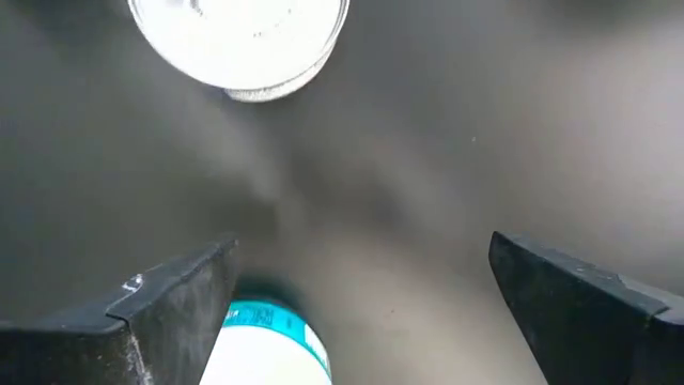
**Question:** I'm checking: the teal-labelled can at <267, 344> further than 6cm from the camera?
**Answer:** Yes.

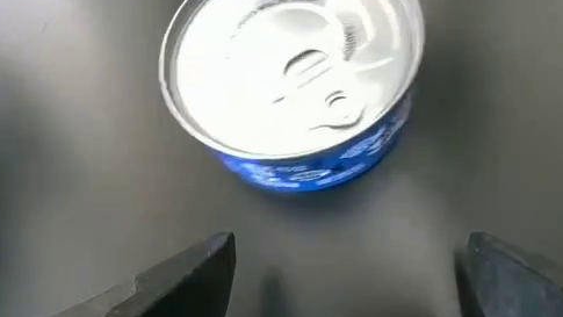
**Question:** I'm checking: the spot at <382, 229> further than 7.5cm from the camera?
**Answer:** Yes.

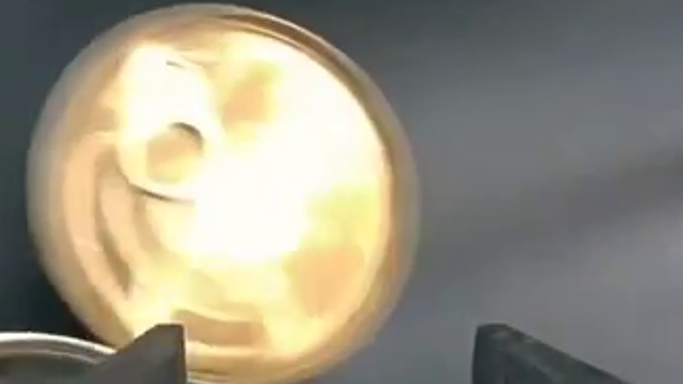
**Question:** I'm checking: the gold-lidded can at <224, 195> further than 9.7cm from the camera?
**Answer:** Yes.

